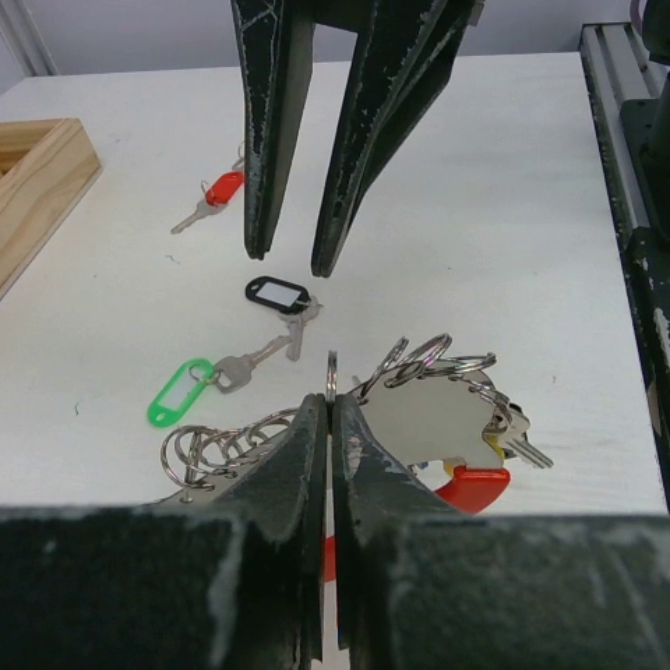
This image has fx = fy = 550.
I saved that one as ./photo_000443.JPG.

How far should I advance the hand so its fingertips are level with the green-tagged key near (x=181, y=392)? 9.2 centimetres
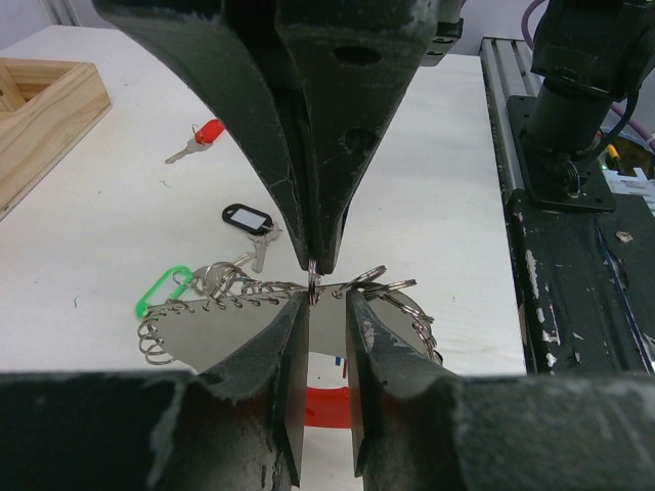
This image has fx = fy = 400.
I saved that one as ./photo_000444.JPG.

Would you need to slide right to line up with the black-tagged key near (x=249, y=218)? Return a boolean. false
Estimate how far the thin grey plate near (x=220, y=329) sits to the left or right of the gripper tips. left by 4.8 centimetres
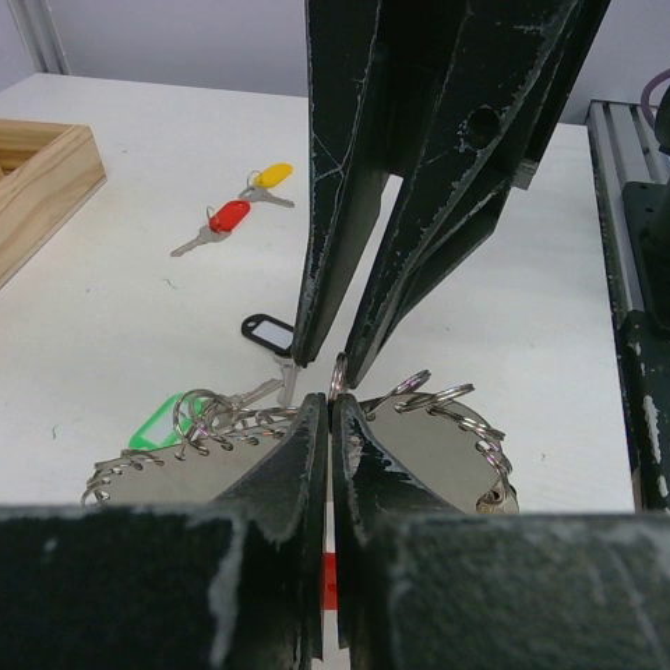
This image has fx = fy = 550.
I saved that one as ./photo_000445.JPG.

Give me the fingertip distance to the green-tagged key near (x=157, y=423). 18.5 centimetres
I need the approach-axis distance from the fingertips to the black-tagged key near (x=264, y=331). 14.6 centimetres
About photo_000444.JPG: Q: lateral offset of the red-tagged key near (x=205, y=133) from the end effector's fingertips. left by 13.2 centimetres
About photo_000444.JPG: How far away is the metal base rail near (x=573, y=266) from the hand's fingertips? 23.6 centimetres
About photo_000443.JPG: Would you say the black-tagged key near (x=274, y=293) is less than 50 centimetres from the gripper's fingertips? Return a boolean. true
